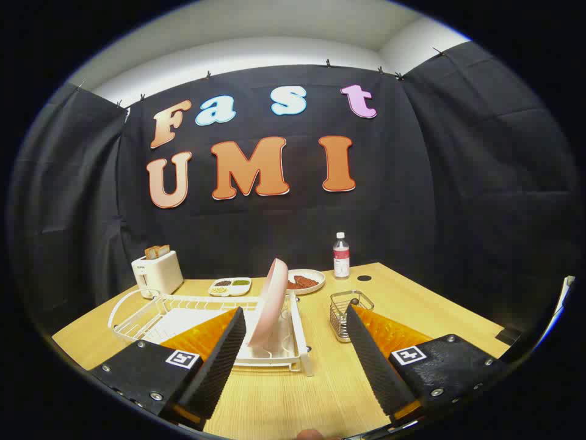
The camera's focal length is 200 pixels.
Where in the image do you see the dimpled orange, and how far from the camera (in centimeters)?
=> I don't see the dimpled orange anywhere in the frame.
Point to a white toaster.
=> (x=158, y=273)
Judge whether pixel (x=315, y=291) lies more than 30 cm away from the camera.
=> yes
